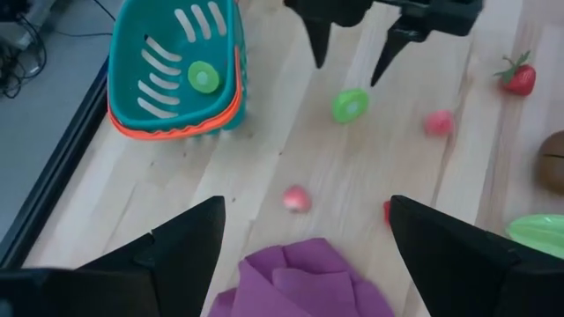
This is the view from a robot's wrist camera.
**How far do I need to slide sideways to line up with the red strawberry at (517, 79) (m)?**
0.253 m to the right

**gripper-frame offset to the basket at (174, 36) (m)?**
0.184 m to the left, 0.088 m up and 0.390 m forward

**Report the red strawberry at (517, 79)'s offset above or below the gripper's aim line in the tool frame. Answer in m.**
0.033 m up

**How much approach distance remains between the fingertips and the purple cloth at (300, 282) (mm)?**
Approximately 121 mm

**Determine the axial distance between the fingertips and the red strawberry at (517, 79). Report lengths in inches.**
Approximately 9.3 in

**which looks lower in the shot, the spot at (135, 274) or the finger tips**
The spot at (135, 274)

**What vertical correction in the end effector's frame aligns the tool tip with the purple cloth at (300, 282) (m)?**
0.147 m down

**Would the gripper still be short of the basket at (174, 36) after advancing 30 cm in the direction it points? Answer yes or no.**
Yes

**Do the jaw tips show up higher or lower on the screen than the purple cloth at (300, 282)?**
Higher

